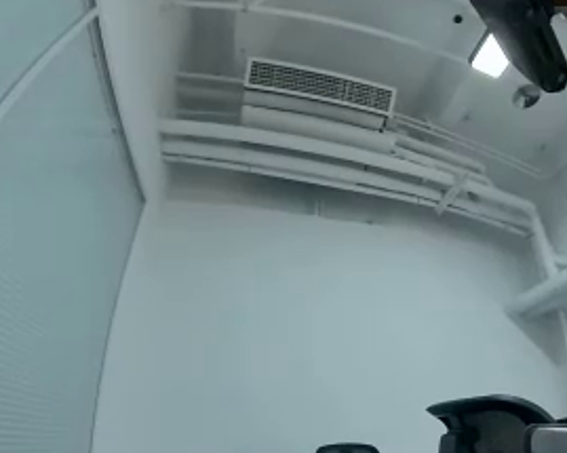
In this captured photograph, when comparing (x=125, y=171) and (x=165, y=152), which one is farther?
(x=165, y=152)

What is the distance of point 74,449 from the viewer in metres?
0.987

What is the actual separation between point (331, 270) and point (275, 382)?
863 millimetres

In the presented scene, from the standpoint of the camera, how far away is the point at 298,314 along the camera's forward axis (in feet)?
6.274

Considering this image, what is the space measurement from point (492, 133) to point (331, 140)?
1.543 m

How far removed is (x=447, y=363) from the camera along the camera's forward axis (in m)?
1.830

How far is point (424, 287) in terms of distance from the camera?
2.179m

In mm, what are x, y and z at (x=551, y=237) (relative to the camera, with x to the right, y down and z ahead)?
(2301, -26, 2240)

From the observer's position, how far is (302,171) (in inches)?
86.97

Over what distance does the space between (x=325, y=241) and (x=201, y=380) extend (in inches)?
50.22

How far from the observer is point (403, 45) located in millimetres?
2135

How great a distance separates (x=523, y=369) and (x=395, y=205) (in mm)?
1720

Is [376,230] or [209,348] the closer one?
[209,348]

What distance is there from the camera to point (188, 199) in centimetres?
235.5

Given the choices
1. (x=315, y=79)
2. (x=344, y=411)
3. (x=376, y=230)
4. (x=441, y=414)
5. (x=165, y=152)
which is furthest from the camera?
(x=376, y=230)

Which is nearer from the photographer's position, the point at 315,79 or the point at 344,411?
the point at 344,411

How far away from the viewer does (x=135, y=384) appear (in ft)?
4.788

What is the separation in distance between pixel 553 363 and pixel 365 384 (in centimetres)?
178.3

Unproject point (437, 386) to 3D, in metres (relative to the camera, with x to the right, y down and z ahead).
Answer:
(0.998, 1.012, 1.724)

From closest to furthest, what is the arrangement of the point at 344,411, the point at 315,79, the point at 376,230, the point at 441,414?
the point at 441,414 → the point at 344,411 → the point at 315,79 → the point at 376,230

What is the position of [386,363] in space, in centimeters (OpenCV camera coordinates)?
(64.5, 84.6, 178.6)

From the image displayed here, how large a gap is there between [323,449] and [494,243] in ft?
8.071

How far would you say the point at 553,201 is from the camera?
2.317 m
